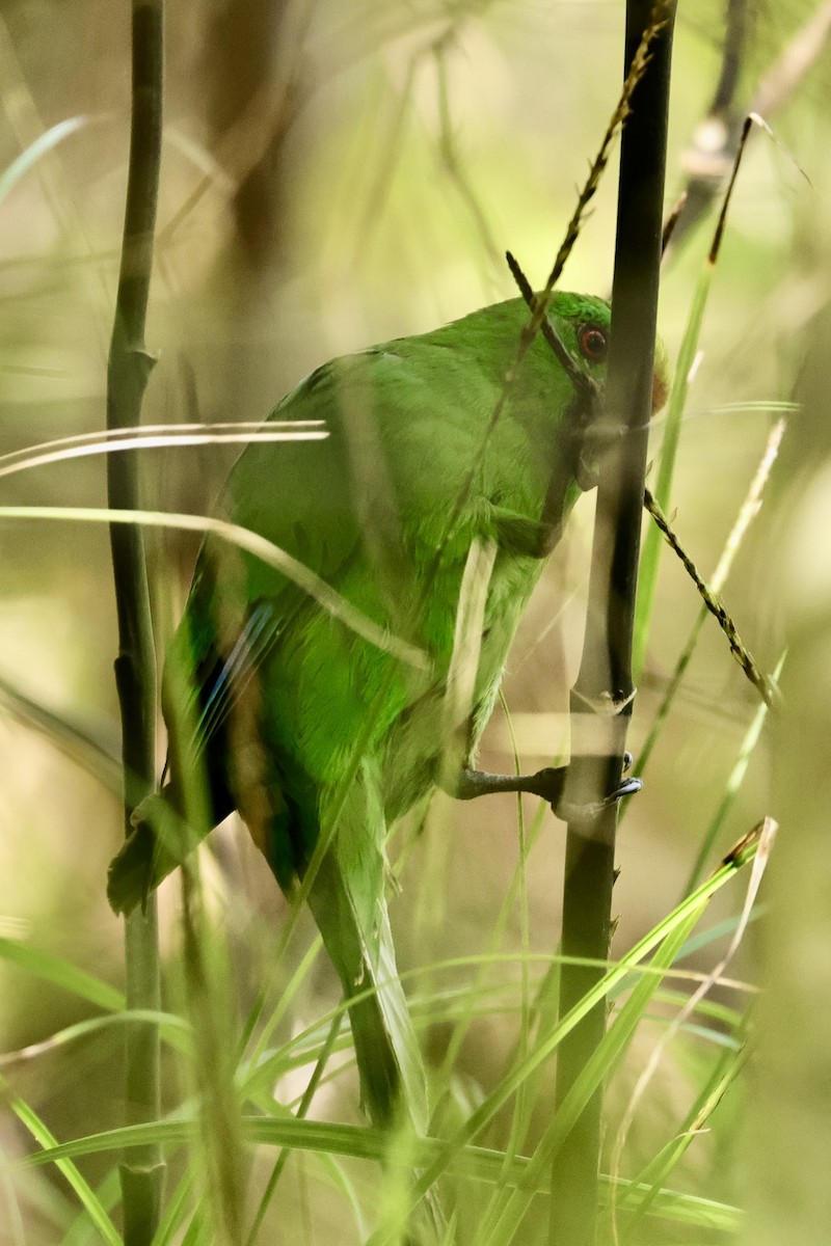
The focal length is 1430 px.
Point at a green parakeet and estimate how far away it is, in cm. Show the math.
Pixel: (401, 573)
Edge pixels: (370, 1115), (476, 312)
Size in pixels = √((476 − 370)² + (1115 − 312)²) = 810 px
Actual size ≈ 22.0 cm
Depth = focal length × actual size / size in pixels = 1430 × 22.0 / 810 = 38.8 cm
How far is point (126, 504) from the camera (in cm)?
36.1
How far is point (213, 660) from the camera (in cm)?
37.8
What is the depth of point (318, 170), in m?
0.377
